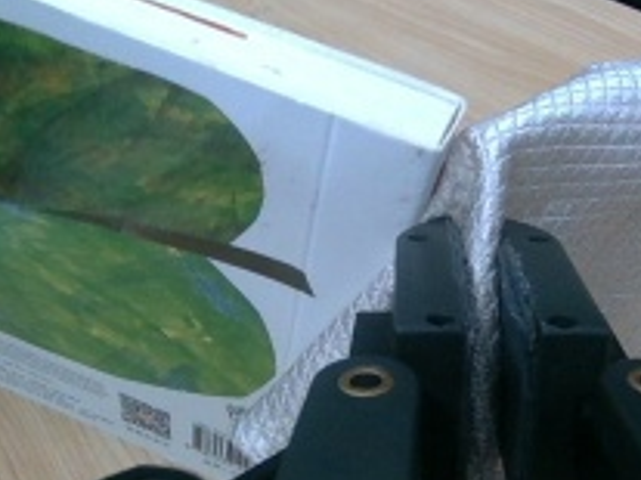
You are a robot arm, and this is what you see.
pixel (459, 357) depth value (cm): 7
pixel (209, 295) depth estimate (cm): 17
camera-to-pixel (4, 342) distance (cm): 21
far object the book @ (60, 168) vs the paper towel @ (627, 181): book
pixel (57, 308) distance from viewpoint (cm): 19
